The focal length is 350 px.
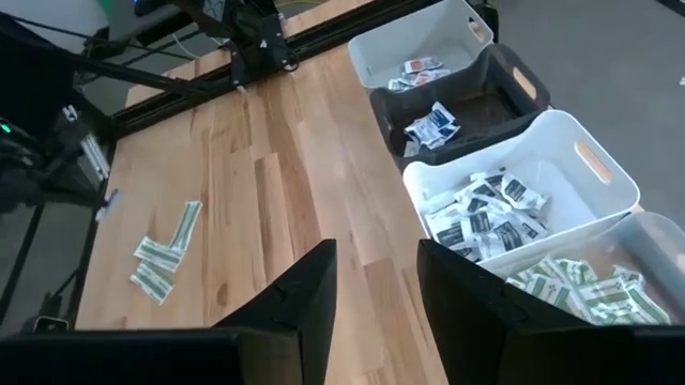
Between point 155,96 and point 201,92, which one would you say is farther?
point 155,96

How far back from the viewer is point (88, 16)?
3.04m

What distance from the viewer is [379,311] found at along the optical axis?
401 millimetres

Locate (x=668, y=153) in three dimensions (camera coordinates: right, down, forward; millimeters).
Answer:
(1161, -140, 1242)

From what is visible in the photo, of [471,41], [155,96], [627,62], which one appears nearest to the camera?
[471,41]

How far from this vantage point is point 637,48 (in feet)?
5.01

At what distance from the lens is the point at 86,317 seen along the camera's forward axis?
1.703 feet

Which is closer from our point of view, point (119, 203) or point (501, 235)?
point (501, 235)

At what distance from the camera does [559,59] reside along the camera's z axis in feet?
5.32

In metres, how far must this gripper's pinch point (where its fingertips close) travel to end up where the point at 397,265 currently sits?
0.33

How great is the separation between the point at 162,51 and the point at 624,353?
1.07 metres

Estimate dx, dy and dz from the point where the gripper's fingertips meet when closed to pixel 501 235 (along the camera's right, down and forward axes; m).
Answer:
(0.153, 0.028, 0.259)

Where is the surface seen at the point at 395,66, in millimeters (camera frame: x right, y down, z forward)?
(83, -222, 611)

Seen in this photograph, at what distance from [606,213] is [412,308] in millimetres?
228

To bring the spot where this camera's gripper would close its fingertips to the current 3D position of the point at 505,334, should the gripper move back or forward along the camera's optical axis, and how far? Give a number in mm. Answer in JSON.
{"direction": "back", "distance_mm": 52}

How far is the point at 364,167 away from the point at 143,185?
429 millimetres

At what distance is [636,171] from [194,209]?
1.46 meters

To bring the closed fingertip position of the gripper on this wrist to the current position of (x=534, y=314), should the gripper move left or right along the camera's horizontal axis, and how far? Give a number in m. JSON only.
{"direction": "right", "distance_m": 0.022}

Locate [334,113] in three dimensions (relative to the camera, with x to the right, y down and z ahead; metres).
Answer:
(-0.024, -0.136, 0.603)

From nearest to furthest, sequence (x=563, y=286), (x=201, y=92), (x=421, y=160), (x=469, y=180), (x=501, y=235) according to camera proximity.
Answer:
(x=563, y=286) < (x=501, y=235) < (x=421, y=160) < (x=469, y=180) < (x=201, y=92)

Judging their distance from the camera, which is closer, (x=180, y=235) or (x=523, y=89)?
(x=523, y=89)

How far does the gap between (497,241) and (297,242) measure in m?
0.26

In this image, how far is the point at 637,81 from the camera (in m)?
1.44

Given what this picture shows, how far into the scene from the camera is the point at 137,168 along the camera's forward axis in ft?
2.24

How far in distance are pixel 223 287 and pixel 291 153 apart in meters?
0.23

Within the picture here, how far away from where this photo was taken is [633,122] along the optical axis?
1.35 m

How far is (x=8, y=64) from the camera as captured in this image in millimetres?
574
